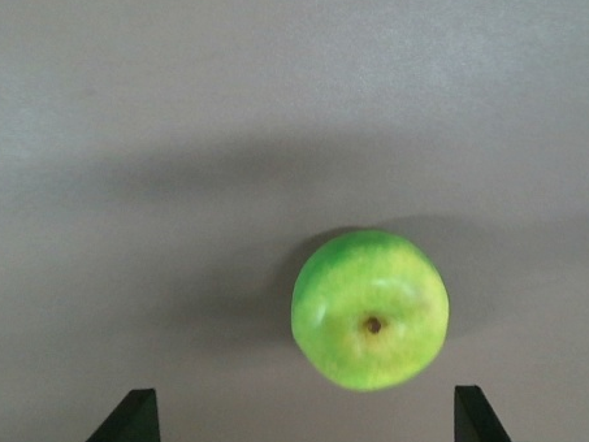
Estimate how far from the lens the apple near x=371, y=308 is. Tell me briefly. Approximately 9.7 inches.
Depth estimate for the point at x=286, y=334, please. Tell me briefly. Close to 12.4 inches.
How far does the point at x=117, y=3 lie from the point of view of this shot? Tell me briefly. 11.0 inches, roughly.
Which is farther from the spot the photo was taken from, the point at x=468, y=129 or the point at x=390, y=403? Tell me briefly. The point at x=390, y=403 is further away.
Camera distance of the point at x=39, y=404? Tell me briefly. Estimated at 13.7 inches.
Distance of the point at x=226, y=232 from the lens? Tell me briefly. It's roughly 12.0 inches from the lens.
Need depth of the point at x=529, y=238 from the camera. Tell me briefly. About 11.2 inches.
